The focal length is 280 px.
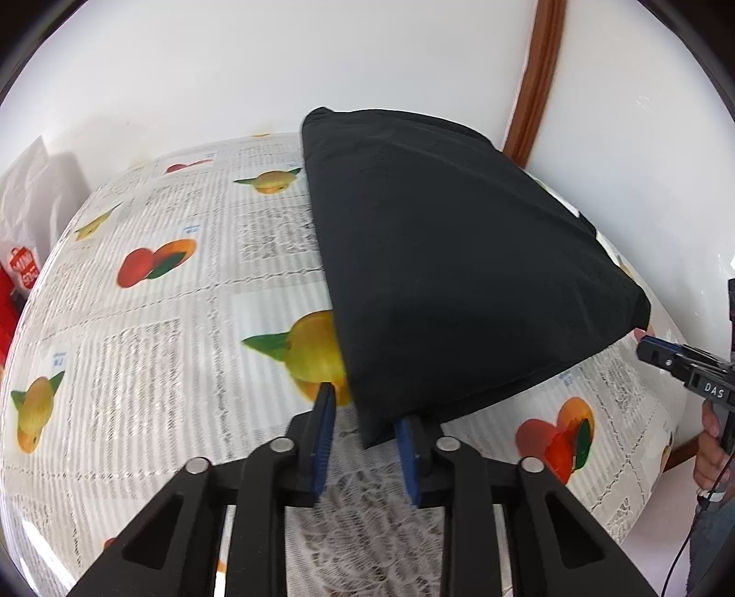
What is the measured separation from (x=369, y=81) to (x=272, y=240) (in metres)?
0.435

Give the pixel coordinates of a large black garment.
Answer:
[450, 276]

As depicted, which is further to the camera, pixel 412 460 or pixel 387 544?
pixel 387 544

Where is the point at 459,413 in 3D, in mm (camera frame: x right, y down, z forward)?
(48, 47, 130)

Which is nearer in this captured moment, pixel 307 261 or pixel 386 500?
pixel 386 500

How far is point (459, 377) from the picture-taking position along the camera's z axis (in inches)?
4.29

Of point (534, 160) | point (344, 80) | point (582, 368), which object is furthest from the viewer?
point (534, 160)

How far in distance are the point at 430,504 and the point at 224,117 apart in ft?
1.864

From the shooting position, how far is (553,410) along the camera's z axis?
0.145 metres

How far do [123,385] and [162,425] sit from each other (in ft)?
0.142

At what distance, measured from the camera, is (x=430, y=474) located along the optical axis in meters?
0.070

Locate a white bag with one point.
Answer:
(27, 197)

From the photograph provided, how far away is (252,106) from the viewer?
1.215 ft

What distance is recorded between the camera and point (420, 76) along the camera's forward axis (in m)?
0.414

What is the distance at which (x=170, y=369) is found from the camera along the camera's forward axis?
13.8cm

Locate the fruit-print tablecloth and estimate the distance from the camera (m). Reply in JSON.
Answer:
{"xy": [161, 349], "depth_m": 0.145}

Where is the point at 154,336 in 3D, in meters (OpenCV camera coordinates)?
(-0.135, 0.012, 0.149)

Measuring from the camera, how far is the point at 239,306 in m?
0.173

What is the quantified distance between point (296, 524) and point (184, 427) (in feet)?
0.242

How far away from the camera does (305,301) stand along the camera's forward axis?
182 mm
